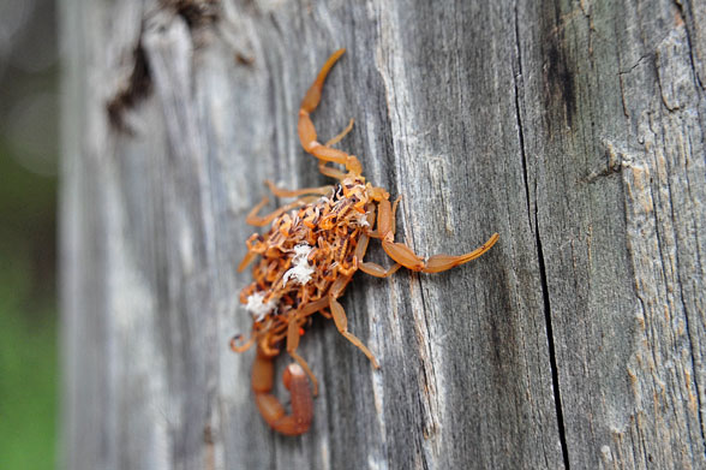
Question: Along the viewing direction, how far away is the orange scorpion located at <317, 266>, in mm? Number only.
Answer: 87

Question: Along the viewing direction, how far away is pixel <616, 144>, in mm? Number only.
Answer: 70

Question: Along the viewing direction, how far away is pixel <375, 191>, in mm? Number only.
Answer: 81

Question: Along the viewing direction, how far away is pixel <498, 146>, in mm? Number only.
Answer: 76

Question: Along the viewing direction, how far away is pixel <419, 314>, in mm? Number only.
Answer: 79

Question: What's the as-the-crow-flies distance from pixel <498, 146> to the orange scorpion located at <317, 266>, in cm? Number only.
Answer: 2.8

